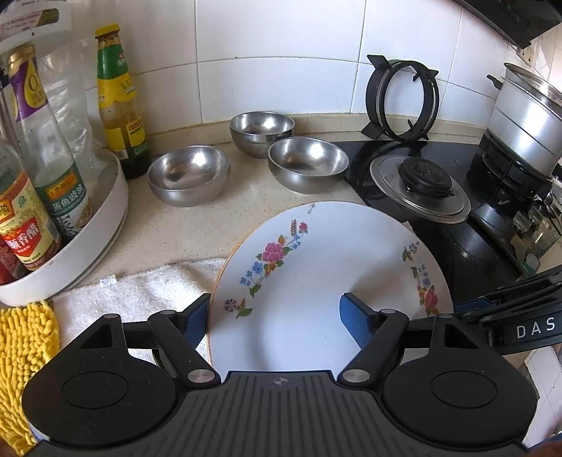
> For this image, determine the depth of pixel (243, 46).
14.6 inches.
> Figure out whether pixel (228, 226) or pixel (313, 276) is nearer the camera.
Pixel (313, 276).
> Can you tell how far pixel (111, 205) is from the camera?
10.8 inches.
